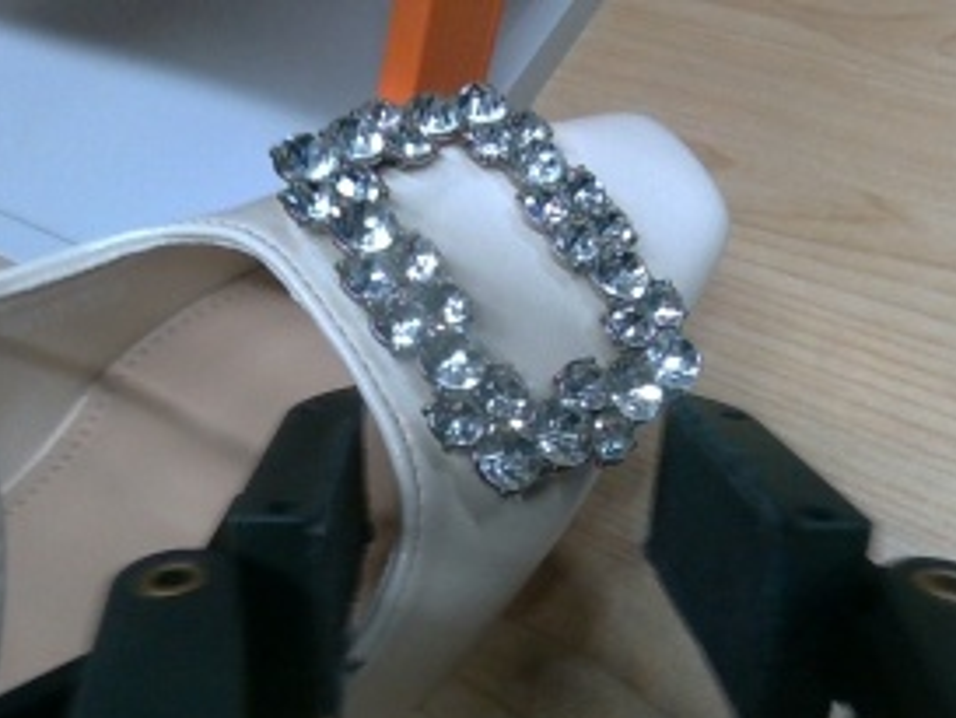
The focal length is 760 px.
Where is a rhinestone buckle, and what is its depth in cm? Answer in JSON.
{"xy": [527, 432], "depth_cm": 8.6}
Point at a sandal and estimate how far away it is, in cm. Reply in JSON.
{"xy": [131, 355], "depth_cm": 13.2}
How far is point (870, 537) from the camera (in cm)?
6.7
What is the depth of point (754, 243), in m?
0.155
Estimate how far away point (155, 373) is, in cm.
13.2
